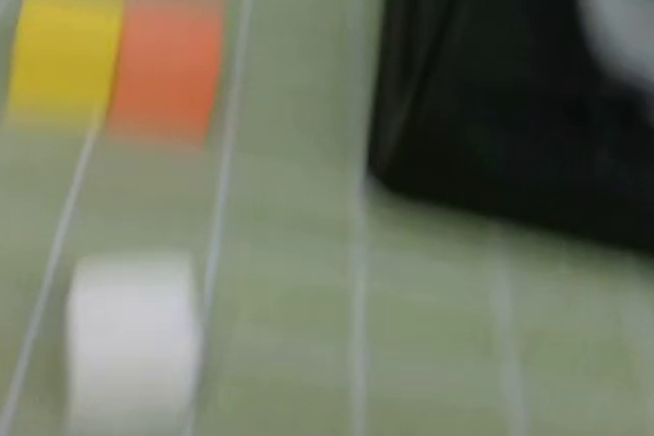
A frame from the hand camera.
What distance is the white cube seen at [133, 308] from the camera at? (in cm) 35.7 cm
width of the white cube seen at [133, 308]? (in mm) 37 mm
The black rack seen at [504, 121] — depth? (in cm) 45.8 cm
